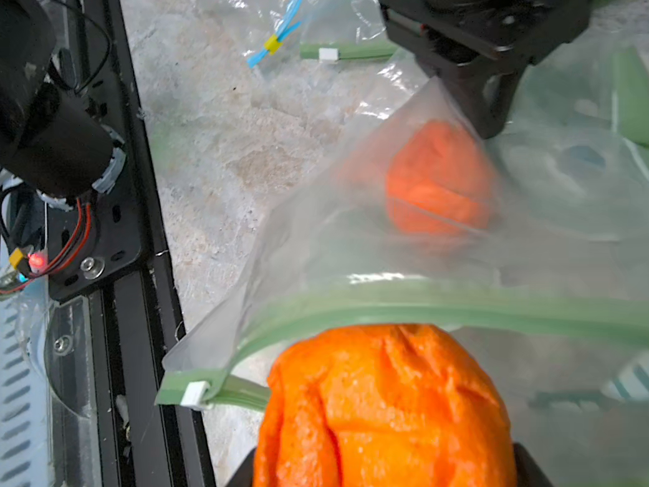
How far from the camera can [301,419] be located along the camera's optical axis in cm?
7.8

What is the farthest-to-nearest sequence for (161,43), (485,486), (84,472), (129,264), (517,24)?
(161,43) > (129,264) > (84,472) > (517,24) > (485,486)

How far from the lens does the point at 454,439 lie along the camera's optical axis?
0.07m

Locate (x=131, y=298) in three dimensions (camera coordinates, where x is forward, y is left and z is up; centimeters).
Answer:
(30.4, 12.6, -3.4)

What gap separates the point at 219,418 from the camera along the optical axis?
256 millimetres

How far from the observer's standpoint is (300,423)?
77 mm

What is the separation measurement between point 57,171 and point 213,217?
10.8 cm

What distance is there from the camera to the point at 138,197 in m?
0.33

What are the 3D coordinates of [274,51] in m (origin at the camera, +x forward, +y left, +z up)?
(0.345, 0.038, 0.146)

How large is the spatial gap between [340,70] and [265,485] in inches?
12.51

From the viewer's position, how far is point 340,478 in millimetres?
72

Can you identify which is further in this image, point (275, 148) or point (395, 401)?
point (275, 148)

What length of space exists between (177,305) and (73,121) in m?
0.14

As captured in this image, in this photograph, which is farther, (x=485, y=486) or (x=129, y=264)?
(x=129, y=264)

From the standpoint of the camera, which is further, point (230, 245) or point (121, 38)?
point (121, 38)

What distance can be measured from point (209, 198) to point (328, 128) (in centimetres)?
10.1

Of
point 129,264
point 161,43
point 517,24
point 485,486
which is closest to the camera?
point 485,486

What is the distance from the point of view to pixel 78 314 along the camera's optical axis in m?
0.31

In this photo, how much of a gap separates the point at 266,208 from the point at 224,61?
0.16m

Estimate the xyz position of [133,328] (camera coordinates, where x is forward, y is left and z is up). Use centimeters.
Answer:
(29.5, 12.1, -5.1)

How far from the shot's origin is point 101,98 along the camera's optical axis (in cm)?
38.8

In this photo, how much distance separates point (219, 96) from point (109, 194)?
0.11 meters

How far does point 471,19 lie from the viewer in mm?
189
